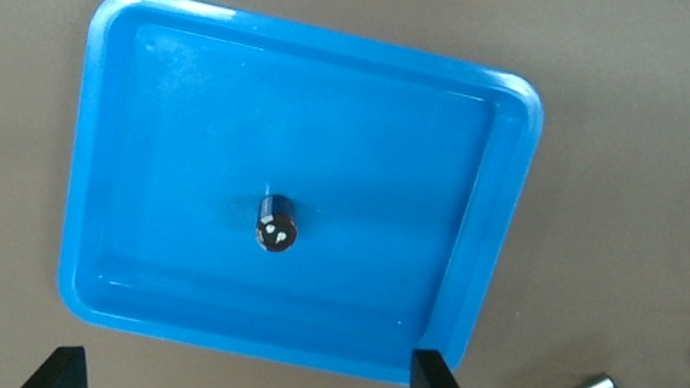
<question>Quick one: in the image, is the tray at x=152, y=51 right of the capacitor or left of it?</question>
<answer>left</answer>
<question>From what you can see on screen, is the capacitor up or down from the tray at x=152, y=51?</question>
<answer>down</answer>
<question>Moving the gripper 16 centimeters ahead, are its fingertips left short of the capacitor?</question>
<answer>yes</answer>
